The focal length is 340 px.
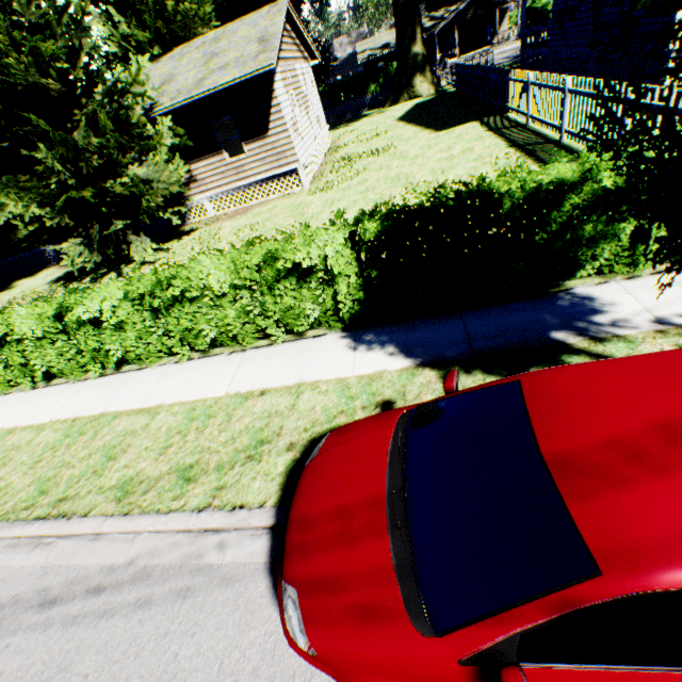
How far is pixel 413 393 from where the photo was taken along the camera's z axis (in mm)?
4570

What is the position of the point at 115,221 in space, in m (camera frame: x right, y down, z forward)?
(-8.89, -4.73, 13.45)

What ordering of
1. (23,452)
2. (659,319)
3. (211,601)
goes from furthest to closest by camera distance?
(23,452) > (659,319) > (211,601)

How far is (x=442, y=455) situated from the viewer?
2529mm

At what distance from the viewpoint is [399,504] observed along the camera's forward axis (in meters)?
2.53

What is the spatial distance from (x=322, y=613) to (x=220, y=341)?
17.8 feet

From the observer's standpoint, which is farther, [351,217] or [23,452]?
[351,217]

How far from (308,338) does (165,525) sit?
11.5ft

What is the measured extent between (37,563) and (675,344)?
8343 mm

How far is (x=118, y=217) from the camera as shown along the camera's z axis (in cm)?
1355

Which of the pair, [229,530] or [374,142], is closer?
[229,530]

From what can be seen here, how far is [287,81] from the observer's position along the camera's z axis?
50.0 ft

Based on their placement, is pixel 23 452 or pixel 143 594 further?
pixel 23 452

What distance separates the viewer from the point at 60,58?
10.7 m

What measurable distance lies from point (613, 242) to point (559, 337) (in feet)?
5.44

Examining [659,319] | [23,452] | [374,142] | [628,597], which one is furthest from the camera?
[374,142]

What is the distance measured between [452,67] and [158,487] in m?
31.6

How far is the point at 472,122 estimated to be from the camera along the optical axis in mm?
15984

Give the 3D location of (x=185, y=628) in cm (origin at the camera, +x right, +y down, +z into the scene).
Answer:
(-152, 281, 334)

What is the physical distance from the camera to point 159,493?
4.55 meters

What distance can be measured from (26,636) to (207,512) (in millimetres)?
2209

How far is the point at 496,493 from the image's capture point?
6.88 ft

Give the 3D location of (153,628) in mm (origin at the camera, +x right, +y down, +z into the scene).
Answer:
(-1876, 2880, 3420)
